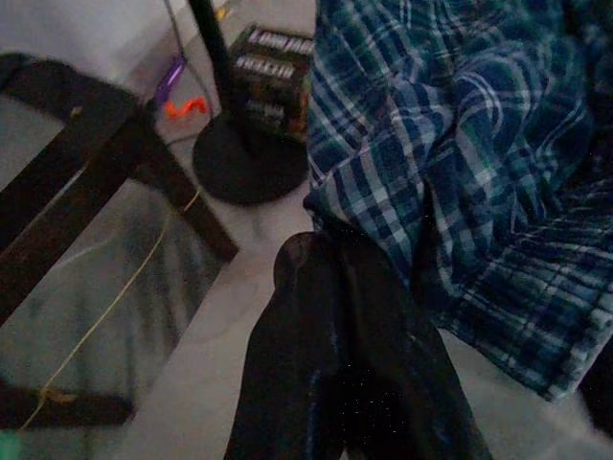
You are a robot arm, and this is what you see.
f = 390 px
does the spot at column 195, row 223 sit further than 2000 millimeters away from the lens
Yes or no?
No
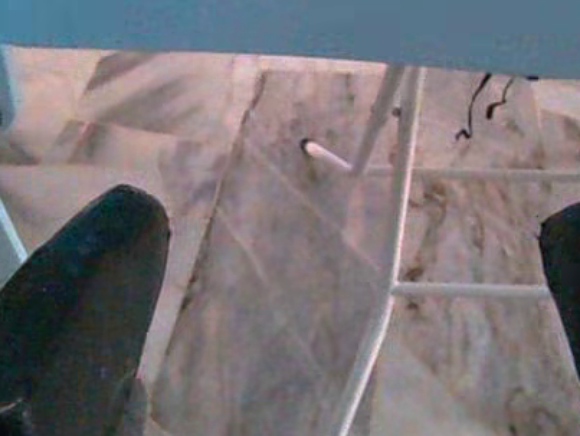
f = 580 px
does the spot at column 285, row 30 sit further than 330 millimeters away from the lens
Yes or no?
No
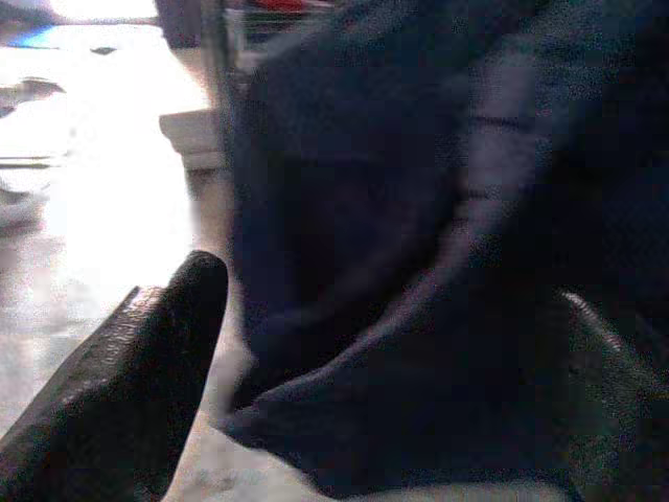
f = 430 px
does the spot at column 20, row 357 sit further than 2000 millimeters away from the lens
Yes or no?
No
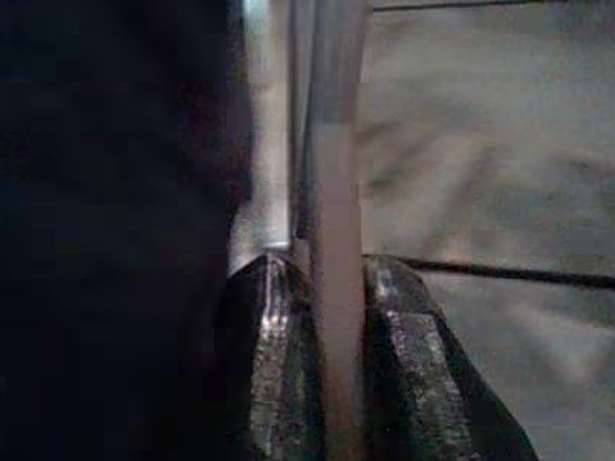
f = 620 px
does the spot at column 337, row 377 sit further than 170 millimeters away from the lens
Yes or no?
No
